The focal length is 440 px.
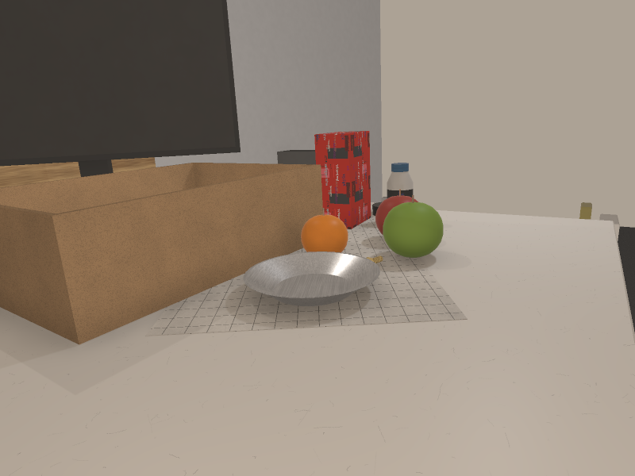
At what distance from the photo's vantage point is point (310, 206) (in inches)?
26.42

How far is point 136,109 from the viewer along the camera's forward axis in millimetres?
848

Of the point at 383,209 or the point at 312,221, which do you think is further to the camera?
the point at 383,209

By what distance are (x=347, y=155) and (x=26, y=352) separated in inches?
20.51

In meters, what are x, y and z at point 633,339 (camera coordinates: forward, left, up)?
(0.360, -0.260, -0.083)

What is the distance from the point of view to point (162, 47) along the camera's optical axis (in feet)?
2.71

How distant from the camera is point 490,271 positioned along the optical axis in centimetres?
52.9

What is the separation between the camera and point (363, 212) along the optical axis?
2.657 ft

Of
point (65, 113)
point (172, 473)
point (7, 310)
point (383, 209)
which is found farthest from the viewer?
point (65, 113)

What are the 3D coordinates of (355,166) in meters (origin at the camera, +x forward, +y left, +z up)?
(0.757, -0.065, 0.124)

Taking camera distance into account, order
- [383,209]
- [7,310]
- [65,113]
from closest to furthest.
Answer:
[7,310] → [383,209] → [65,113]

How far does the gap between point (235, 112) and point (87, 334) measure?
0.58m

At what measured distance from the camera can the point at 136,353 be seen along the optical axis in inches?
14.88

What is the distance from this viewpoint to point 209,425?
282mm

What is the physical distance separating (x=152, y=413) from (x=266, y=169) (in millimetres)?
501

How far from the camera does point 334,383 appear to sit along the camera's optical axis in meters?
0.32

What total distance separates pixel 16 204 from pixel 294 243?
38.7 centimetres

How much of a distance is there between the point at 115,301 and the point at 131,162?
36.45 inches

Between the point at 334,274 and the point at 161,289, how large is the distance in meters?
0.20

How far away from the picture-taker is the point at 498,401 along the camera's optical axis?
291 mm

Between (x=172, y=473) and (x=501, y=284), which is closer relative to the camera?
(x=172, y=473)

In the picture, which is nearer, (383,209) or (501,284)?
(501,284)

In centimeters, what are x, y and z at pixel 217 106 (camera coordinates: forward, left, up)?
(86.7, 19.8, 26.0)
